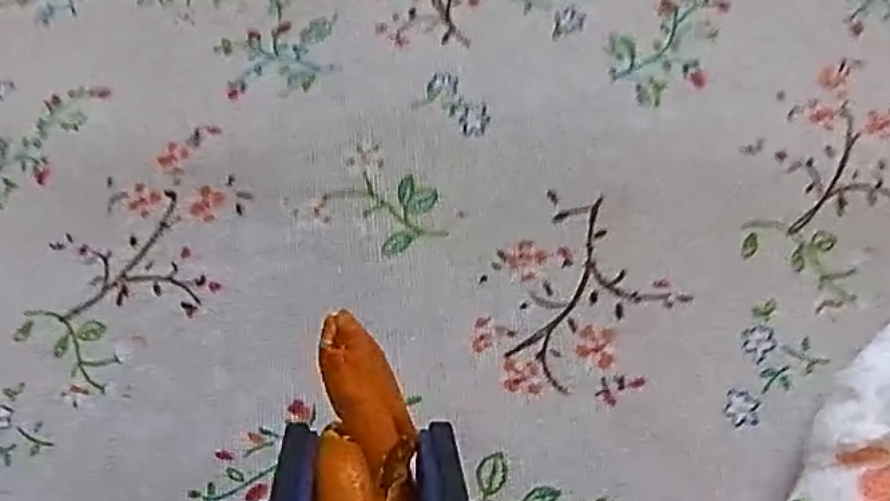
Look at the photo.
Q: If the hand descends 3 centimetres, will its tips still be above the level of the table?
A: yes
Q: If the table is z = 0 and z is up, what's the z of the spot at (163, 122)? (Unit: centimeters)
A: around 0.0 centimetres
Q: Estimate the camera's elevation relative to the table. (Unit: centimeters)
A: around 18.6 centimetres
